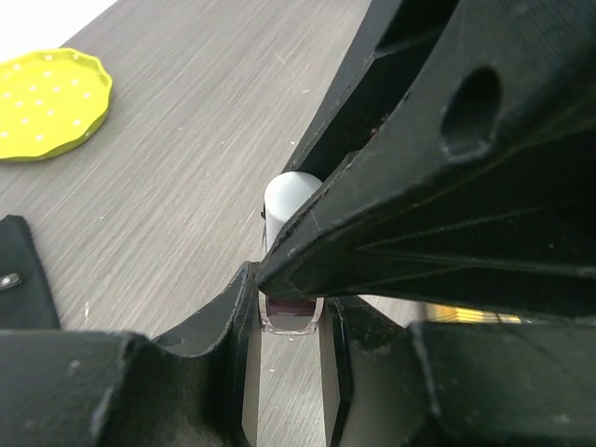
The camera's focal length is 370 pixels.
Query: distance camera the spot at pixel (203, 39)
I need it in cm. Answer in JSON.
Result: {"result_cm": 56.8}
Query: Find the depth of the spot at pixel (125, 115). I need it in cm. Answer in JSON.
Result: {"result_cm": 49.5}
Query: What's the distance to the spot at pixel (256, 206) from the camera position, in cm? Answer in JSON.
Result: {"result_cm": 43.3}
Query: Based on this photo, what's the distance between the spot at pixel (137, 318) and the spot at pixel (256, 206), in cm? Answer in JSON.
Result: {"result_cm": 17.6}
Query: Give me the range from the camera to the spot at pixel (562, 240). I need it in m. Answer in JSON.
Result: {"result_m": 0.060}
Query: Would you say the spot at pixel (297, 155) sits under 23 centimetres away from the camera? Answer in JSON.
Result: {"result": true}
